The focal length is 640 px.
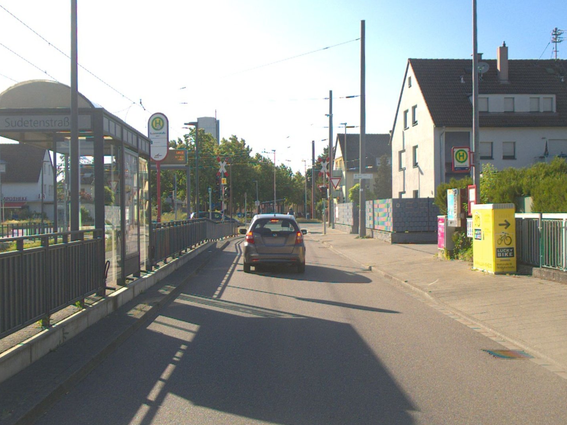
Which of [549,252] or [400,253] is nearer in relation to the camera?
[549,252]

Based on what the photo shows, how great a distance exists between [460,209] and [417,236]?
35.0 ft

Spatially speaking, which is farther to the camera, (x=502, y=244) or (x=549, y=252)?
(x=502, y=244)

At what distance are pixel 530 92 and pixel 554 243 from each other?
31713 millimetres

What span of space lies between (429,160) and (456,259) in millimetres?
24528

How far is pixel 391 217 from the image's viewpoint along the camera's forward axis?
2878 cm

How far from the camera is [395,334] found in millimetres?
8406

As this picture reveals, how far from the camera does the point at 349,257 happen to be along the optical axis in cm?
2336

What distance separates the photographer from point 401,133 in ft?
158

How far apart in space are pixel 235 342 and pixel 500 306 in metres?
4.88

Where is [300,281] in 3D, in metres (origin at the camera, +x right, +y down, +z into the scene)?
(0.40, 1.53, 14.94)

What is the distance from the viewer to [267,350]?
729 cm

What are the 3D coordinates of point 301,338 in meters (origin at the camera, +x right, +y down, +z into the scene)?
(0.23, 1.52, 8.09)

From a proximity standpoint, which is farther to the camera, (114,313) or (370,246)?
(370,246)

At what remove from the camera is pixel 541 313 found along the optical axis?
950cm

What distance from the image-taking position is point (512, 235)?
564 inches

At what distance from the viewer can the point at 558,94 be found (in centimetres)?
4381

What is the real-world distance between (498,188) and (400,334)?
9.34 m

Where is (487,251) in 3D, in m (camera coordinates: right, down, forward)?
(4.71, 0.87, 14.88)

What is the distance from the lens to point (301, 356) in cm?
704

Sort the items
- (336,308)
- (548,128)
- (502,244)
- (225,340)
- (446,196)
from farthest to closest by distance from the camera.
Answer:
1. (548,128)
2. (446,196)
3. (502,244)
4. (336,308)
5. (225,340)

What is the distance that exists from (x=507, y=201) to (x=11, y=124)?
11.6 metres

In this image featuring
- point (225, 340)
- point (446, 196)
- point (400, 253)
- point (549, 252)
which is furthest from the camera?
point (400, 253)
